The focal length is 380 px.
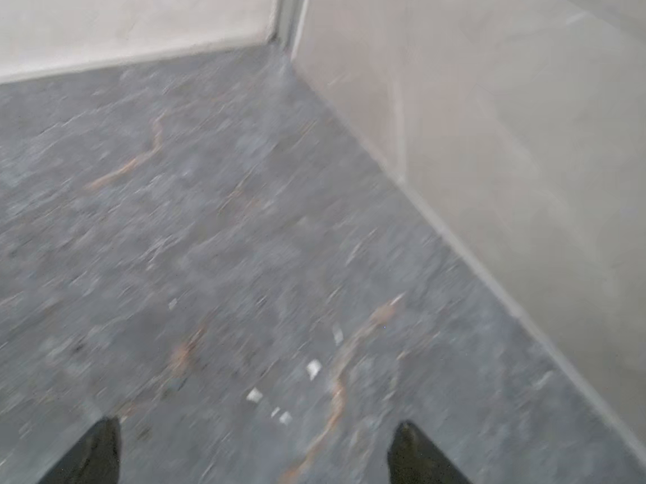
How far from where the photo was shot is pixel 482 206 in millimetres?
410

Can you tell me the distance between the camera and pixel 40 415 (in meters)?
0.209

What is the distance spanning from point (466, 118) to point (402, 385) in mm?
247

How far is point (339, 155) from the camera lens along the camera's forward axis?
41.1 cm

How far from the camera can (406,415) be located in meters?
0.280

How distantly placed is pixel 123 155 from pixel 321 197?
7.65 inches

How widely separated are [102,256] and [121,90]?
203 mm

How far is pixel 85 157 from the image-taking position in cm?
31.6

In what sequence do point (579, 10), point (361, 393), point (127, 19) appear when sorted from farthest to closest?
point (127, 19) > point (579, 10) > point (361, 393)

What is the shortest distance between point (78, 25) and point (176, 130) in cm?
16.8

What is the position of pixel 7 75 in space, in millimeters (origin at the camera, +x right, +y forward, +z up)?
(-339, 345, 167)

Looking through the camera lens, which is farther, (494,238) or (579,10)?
(494,238)

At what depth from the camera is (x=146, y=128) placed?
1.169 ft

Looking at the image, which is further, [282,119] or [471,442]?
[282,119]

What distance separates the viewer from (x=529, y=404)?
1.032 feet

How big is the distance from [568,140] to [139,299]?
357 millimetres

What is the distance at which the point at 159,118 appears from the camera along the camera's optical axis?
1.209 ft

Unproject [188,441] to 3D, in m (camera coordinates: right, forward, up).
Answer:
(-0.084, 0.229, -0.115)

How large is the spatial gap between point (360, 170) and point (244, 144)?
0.125m

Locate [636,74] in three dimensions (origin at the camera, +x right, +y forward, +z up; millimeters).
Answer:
(210, 294, 109)

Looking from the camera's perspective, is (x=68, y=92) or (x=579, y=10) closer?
(x=579, y=10)

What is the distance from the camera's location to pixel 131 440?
21.8 cm

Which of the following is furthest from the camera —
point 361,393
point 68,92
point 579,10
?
point 68,92
